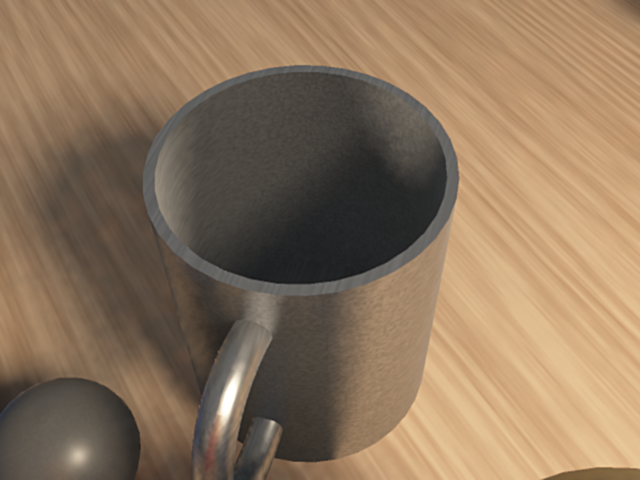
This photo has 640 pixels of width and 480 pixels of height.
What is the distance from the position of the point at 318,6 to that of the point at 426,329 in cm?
23.1

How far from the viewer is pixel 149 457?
244 millimetres

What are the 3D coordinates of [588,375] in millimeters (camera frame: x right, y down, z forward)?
(92, 46, 260)

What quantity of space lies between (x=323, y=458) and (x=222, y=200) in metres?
0.088

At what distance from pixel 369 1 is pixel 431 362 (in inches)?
8.37

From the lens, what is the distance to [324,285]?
17.1 centimetres

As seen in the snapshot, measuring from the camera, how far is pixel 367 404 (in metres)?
0.220

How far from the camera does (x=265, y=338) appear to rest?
0.589 ft

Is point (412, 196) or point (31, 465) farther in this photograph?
point (412, 196)

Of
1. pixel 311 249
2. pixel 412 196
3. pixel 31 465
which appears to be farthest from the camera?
pixel 311 249

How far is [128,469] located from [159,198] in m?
0.080

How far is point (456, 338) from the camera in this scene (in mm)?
270

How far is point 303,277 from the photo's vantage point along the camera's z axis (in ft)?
0.926

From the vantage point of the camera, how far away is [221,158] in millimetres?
230

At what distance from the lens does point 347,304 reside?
6.87 inches

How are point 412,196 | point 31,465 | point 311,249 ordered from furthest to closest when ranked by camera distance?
point 311,249 → point 412,196 → point 31,465

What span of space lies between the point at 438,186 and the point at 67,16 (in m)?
0.266

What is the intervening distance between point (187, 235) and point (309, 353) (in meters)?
0.063

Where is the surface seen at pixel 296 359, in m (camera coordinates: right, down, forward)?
(-0.006, 0.030, 0.191)

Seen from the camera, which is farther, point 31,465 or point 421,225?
point 421,225

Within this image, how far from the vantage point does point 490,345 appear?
0.268 meters

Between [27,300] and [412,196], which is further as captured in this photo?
[27,300]

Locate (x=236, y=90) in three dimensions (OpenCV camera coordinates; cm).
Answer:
(-2.4, -4.2, 21.5)
